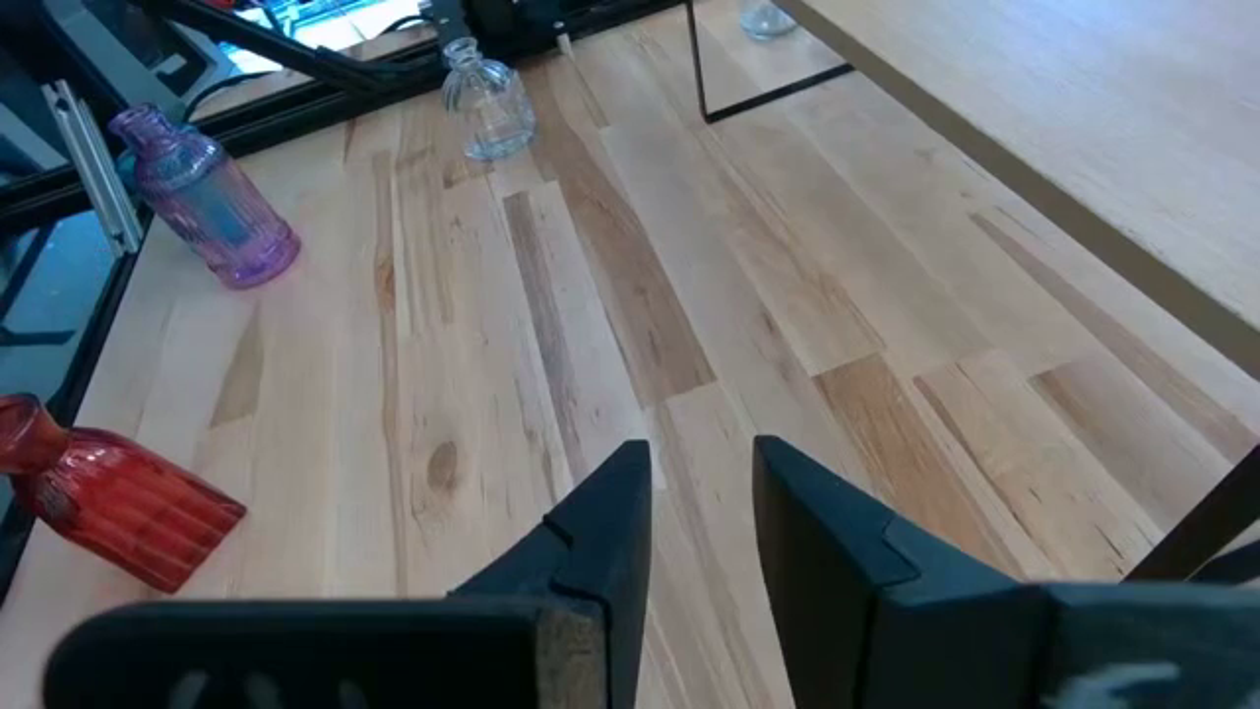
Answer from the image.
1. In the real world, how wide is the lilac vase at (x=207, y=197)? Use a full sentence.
The real width of the lilac vase at (x=207, y=197) is roughly 6.2 cm.
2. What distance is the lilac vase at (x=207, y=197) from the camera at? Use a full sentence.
The lilac vase at (x=207, y=197) appears at a camera distance of 43.7 cm.
